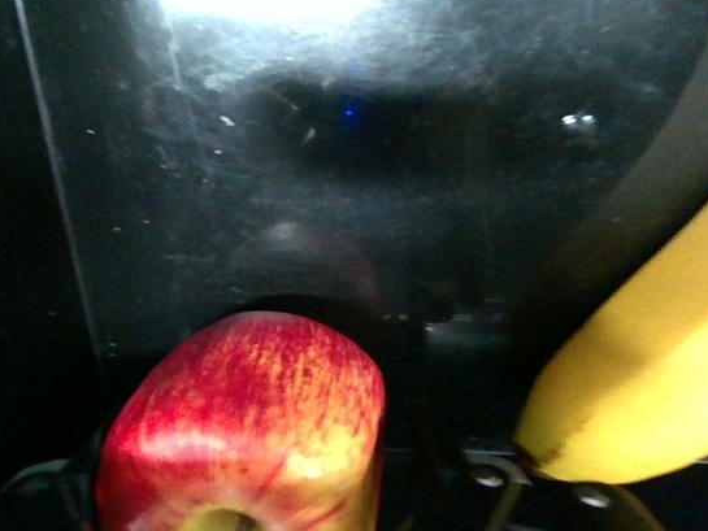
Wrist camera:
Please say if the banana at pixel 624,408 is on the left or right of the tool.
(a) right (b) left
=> (a)
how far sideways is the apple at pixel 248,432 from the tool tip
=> 0.003 m to the left
